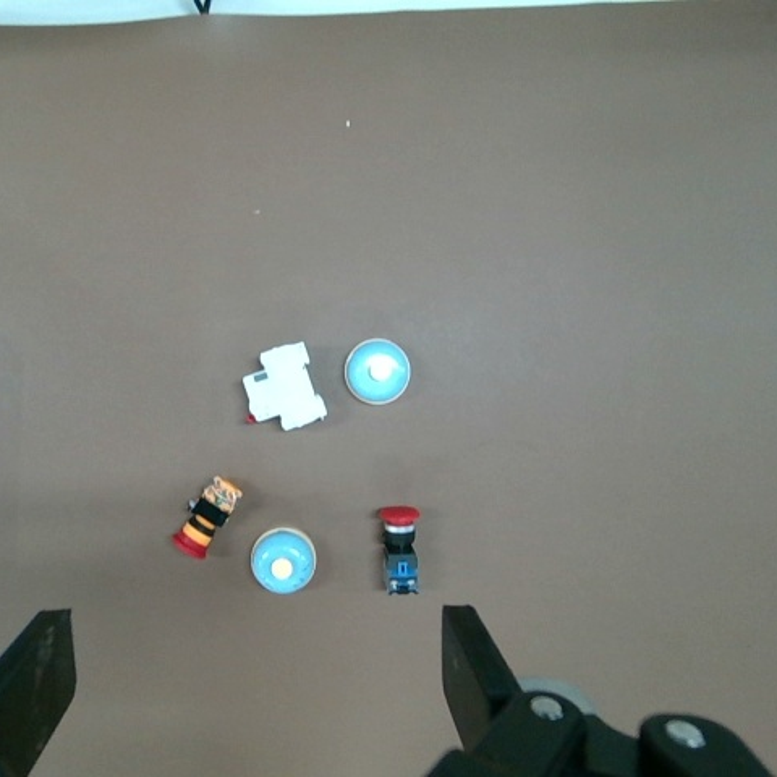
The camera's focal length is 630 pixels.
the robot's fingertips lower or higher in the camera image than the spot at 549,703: higher
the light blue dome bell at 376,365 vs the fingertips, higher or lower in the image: higher
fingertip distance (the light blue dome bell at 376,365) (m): 0.446
